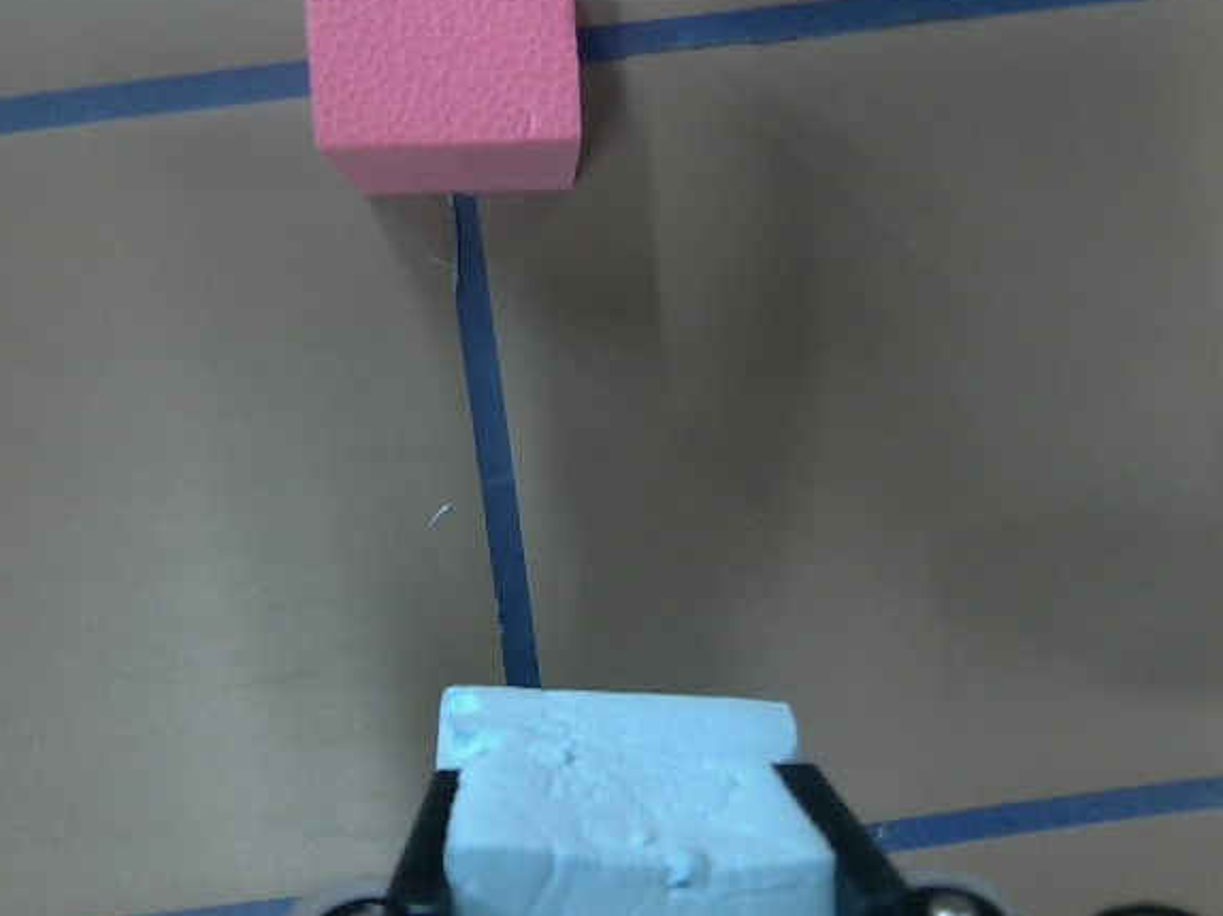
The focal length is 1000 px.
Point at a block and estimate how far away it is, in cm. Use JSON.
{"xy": [444, 52], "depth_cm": 24.2}
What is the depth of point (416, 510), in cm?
30.2
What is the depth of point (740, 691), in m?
0.310
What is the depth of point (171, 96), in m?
0.285
